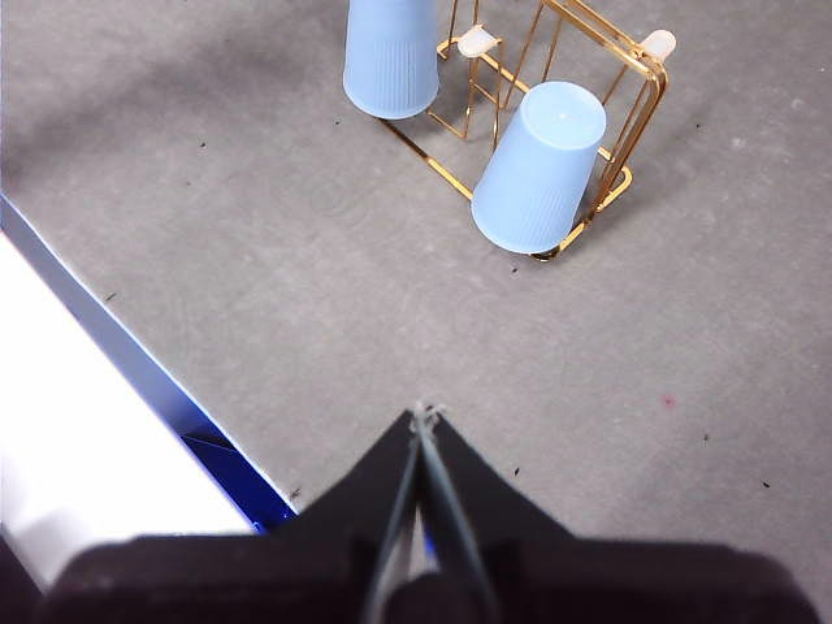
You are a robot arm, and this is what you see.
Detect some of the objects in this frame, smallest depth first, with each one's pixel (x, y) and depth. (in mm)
light blue plastic cup: [529, 193], 399 mm
light blue plastic cup: [390, 72], 447 mm
gold wire rack: [614, 177], 456 mm

